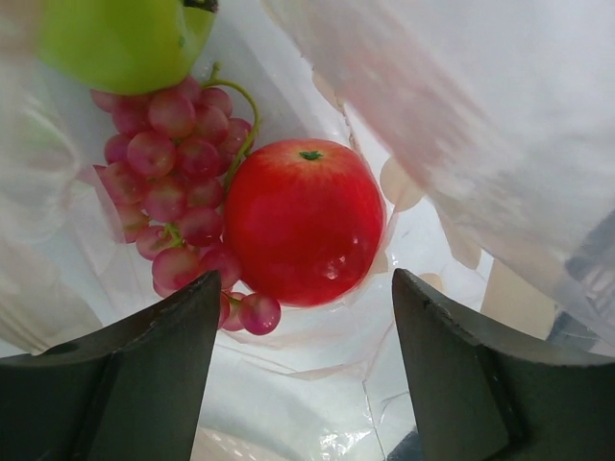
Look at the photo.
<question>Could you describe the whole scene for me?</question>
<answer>A round red fruit that looks like a tomato sits beside a bunch of reddish grapes, with a shiny green fruit partly in view at the top left. They are surrounded by thin, see-through plastic, like the inside of a bag. Two dark gripper fingers come in from the bottom of the view.</answer>
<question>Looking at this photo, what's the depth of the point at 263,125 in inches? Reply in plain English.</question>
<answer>Close to 7.8 inches.</answer>
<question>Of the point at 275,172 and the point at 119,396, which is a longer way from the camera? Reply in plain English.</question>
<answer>My answer is the point at 275,172.</answer>
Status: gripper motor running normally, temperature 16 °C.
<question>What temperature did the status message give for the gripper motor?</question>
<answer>16 °C</answer>
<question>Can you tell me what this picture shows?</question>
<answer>It shows a gripper's two dark fingers reaching toward some fruit in a pale, translucent plastic bag.</answer>
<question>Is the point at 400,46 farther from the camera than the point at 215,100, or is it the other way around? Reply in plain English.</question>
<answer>I think the point at 400,46.</answer>
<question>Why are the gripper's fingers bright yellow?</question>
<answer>They aren't yellow; the gripper's fingers are dark, close to black.</answer>
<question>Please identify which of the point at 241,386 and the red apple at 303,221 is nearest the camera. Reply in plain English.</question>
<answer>Pretty sure it's the red apple at 303,221.</answer>
